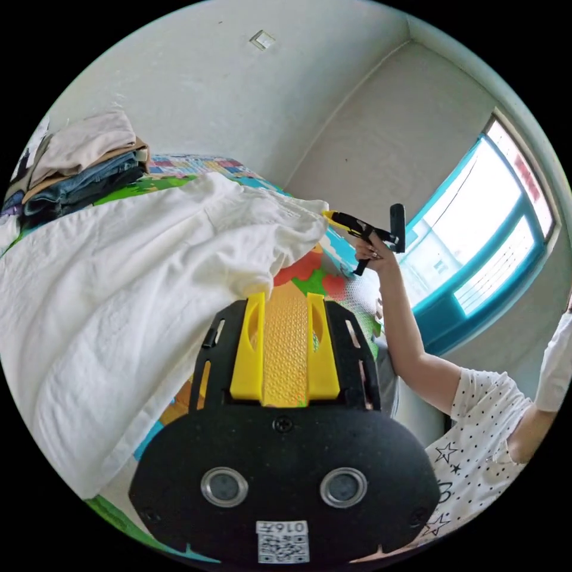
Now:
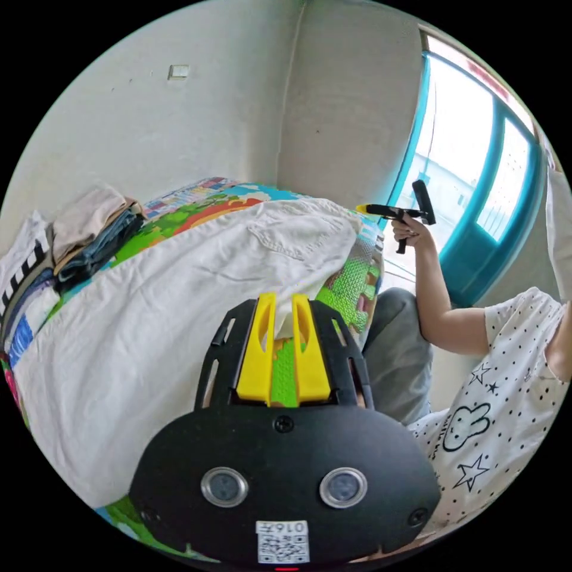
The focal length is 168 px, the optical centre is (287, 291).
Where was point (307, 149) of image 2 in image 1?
[328, 171]
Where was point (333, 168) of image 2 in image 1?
[345, 200]
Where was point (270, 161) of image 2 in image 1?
[290, 167]
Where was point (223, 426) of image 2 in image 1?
on the gripper
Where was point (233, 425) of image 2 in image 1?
on the gripper
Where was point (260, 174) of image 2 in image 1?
[275, 175]
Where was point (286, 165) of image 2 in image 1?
[302, 178]
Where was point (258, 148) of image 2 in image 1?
[286, 150]
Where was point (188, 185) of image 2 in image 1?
[203, 155]
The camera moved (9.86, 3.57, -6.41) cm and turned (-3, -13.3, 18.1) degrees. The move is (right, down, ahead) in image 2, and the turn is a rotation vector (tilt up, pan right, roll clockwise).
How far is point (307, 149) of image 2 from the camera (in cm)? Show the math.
Same point in image 1: (328, 171)
Lens distortion: too large to triangulate
Estimated depth ≈ 113.4 cm
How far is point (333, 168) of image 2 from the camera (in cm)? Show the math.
Same point in image 1: (345, 200)
Lens distortion: too large to triangulate
Estimated depth ≈ 114.2 cm
